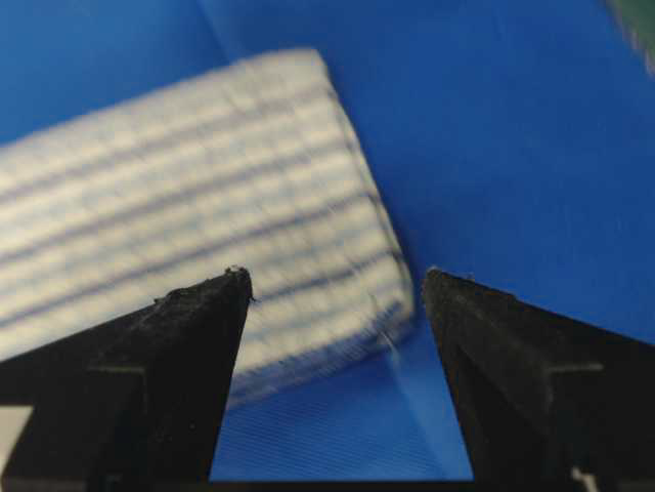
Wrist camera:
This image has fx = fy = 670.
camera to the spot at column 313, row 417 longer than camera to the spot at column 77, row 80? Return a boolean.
False
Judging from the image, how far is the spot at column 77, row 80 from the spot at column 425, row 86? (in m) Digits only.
0.156
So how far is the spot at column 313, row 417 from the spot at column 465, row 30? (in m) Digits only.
0.187
